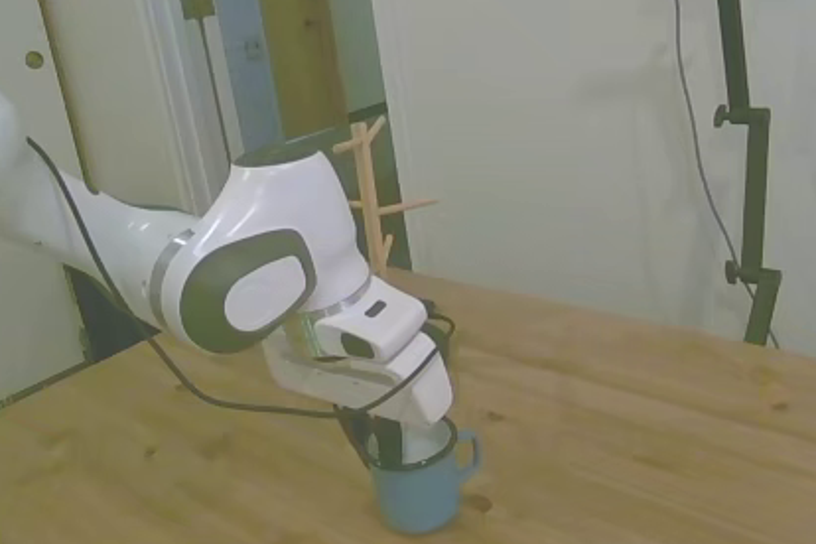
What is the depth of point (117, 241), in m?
0.624
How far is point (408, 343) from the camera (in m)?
0.651
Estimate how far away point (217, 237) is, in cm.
57.4
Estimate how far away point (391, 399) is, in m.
0.670
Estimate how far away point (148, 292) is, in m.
0.587
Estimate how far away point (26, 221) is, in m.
0.562
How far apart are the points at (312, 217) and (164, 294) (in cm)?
12.3
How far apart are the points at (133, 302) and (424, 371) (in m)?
0.240
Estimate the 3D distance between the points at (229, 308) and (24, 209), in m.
0.162
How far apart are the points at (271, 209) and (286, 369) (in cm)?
21.9
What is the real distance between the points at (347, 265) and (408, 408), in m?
0.134
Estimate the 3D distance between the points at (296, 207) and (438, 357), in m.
0.179
